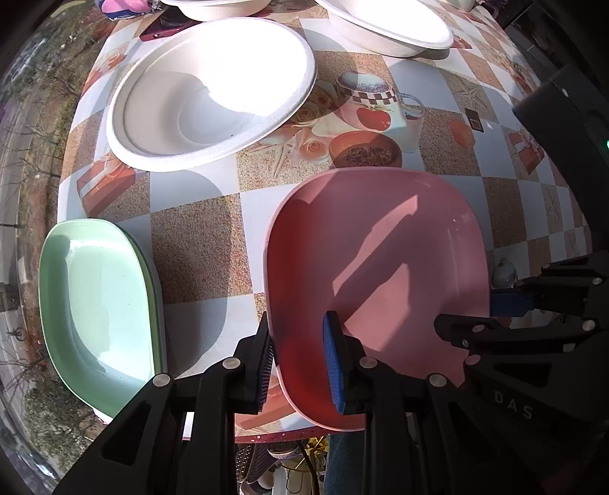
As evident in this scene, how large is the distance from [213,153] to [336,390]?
10.8 centimetres

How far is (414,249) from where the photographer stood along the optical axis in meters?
0.131

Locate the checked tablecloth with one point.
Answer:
[198, 243]

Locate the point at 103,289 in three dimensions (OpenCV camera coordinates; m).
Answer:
(-0.148, 0.023, 0.131)

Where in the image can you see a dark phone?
(160,28)

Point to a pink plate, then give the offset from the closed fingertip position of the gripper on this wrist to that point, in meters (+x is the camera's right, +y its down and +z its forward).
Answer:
(380, 266), offset (0.048, -0.030, 0.000)

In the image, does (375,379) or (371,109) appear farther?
(371,109)

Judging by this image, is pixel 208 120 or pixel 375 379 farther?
pixel 208 120

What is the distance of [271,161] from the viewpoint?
5.55 inches

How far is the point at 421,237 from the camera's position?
0.130 meters

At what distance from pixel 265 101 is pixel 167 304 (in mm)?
157

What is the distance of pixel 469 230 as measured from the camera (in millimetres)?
120

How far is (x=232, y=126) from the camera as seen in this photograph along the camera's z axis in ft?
0.457

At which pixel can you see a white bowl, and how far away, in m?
[213,91], 0.138 m

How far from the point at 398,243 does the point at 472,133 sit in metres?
0.145

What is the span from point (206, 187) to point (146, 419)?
0.134m

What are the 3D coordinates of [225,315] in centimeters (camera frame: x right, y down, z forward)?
(-4.6, 3.6, 14.1)

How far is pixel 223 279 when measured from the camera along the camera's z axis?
0.141 meters

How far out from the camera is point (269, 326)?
10.3 centimetres

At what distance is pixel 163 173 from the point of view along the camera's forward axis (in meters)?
0.137

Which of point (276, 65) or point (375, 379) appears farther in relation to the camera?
point (276, 65)
